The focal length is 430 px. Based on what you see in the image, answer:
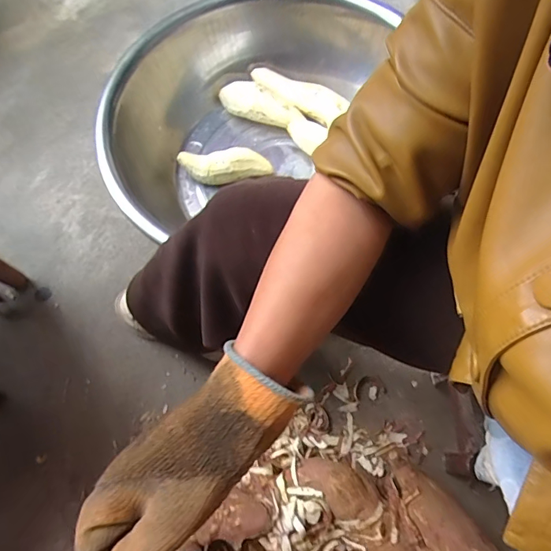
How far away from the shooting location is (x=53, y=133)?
104.0cm

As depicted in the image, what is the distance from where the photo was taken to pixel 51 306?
86.9 cm

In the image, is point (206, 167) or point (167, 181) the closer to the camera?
point (206, 167)

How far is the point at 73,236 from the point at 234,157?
0.40 meters

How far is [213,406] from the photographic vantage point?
0.920 ft

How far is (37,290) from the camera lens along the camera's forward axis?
88.2 centimetres

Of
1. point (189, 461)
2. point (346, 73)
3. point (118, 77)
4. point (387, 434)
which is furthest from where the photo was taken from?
point (346, 73)

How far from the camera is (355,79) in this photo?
3.437ft

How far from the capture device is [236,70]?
38.51 inches

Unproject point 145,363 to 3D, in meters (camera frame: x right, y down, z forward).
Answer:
(-0.254, 0.171, 0.831)

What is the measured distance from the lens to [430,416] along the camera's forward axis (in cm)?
75.9

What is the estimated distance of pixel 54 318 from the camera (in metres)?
0.86

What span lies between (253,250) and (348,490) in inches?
17.95

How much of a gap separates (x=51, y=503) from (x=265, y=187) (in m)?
0.71

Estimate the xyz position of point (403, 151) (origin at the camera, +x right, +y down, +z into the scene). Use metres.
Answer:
(0.086, -0.083, 0.284)

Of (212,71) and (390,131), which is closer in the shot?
(390,131)

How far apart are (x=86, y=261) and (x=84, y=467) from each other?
0.41 metres

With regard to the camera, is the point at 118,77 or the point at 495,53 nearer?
the point at 495,53

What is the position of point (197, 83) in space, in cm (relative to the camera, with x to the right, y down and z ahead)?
(-16.9, -41.7, 92.4)

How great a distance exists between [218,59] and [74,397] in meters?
0.75

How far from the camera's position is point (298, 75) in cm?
100.3

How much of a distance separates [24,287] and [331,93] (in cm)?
81.7

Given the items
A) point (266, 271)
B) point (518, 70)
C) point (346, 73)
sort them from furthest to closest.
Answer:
1. point (346, 73)
2. point (266, 271)
3. point (518, 70)
